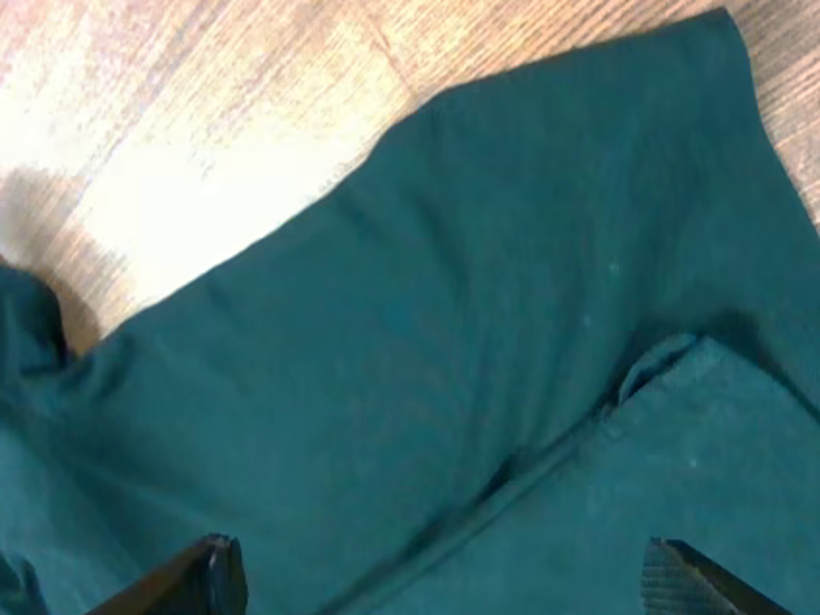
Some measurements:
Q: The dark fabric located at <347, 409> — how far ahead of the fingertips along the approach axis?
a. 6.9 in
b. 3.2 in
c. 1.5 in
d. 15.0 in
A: a. 6.9 in
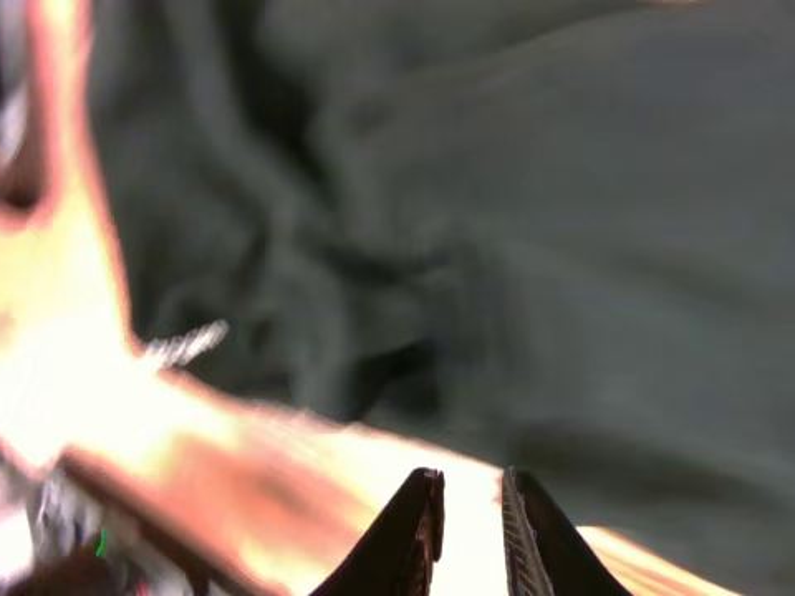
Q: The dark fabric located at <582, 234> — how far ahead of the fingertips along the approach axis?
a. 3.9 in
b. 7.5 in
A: a. 3.9 in
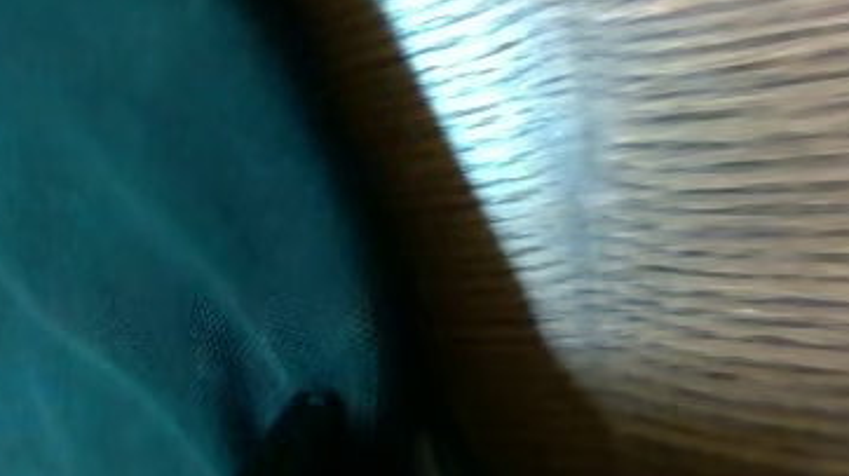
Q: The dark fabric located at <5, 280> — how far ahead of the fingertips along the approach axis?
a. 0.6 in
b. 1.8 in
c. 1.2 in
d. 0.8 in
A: b. 1.8 in
